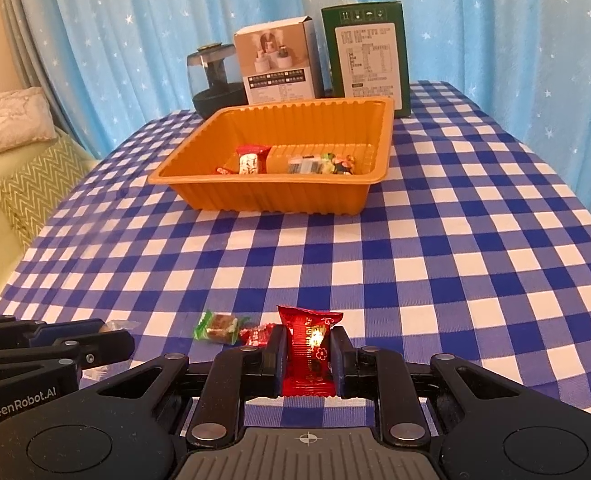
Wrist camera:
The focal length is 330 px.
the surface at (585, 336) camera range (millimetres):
184
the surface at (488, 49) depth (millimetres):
643
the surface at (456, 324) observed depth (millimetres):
230
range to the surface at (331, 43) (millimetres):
460
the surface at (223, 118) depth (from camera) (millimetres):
499
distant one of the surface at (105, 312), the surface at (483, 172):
surface at (483, 172)
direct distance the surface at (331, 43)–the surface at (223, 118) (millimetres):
206
